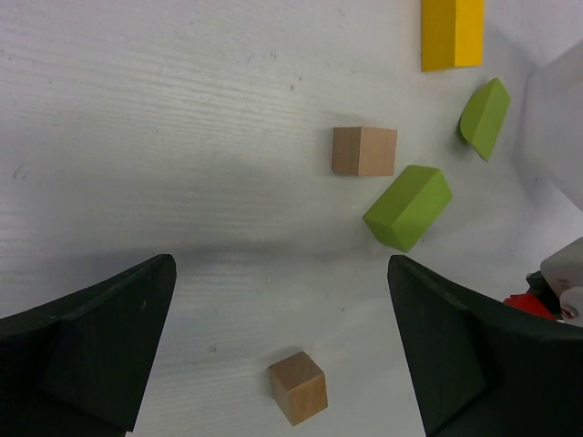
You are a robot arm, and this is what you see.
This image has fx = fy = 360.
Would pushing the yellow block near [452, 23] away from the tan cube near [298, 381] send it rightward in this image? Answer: yes
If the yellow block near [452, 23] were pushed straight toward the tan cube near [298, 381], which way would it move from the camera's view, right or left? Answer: left
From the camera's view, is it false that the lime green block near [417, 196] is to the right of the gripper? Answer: no
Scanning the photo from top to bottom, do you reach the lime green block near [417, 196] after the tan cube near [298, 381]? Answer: no
